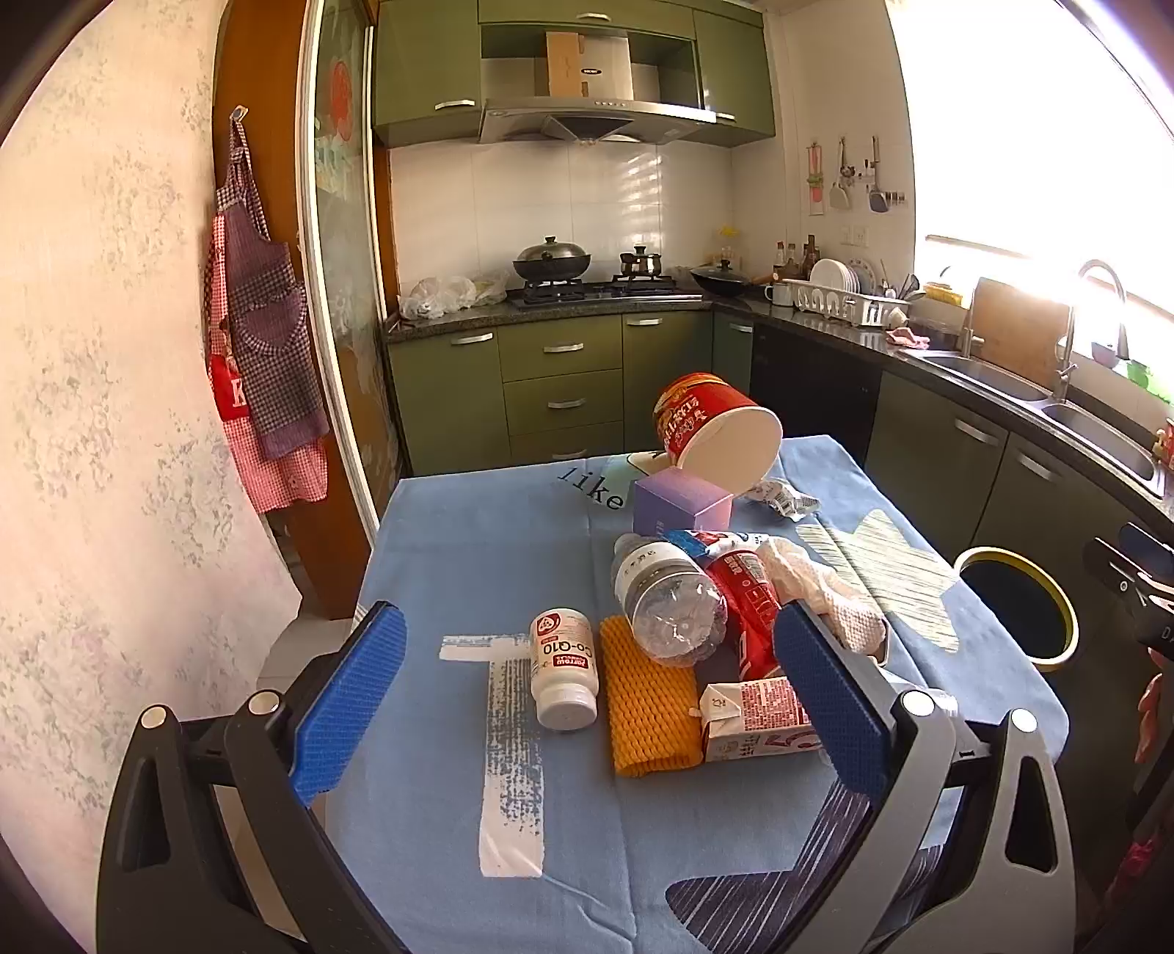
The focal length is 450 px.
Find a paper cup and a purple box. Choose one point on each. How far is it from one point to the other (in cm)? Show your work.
Paper cup: pixel (715, 432), depth: about 45.3 cm
Purple box: pixel (670, 498), depth: about 39.9 cm
Difference across the image: about 8.9 cm
Depth difference = 45.3 - 39.9 = 5.4 cm
Total distance = sqrt(difference across the image^2 + depth difference^2) = sqrt(8.9^2 + 5.4^2) = 10.4 cm
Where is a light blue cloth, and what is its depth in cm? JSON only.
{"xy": [483, 551], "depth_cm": 46.5}
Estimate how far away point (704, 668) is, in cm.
31.8
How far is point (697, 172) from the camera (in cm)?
185.8
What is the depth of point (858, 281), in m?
1.376
